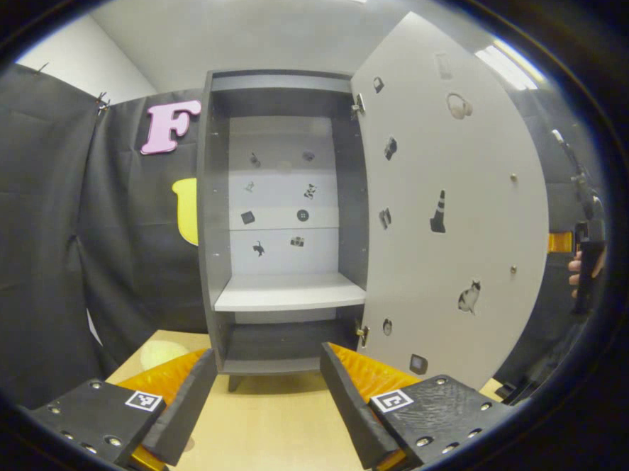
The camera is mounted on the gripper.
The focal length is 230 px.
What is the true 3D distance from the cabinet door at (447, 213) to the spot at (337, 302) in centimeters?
33.6 centimeters

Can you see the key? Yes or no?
no

